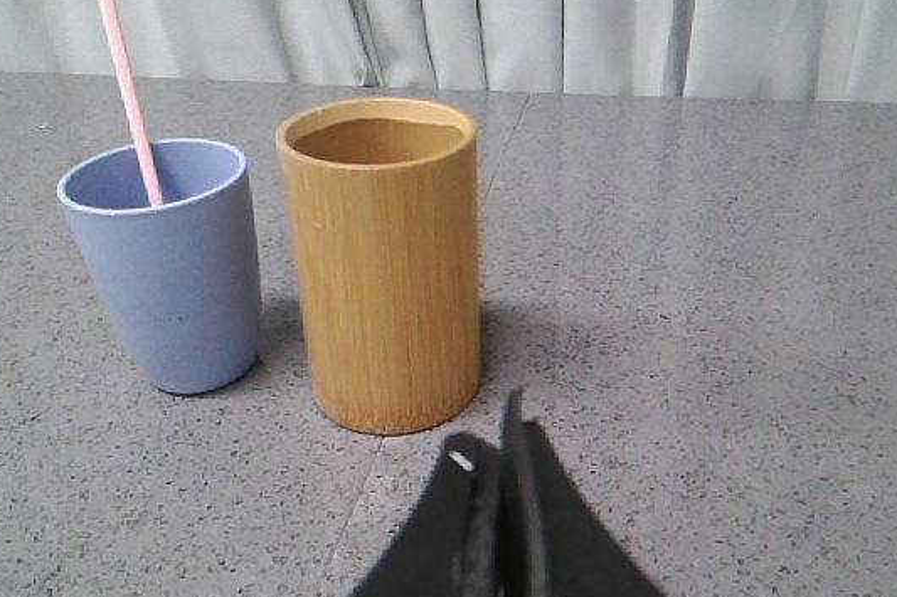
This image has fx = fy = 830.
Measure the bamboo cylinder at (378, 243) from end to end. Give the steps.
Actual span ≈ 15.0 cm
Edges: (376, 98), (381, 432)
Span in pixels = √((381 - 376)² + (432 - 98)²) = 334 px
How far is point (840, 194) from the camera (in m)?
0.570
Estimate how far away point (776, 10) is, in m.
0.703
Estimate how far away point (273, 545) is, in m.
0.320
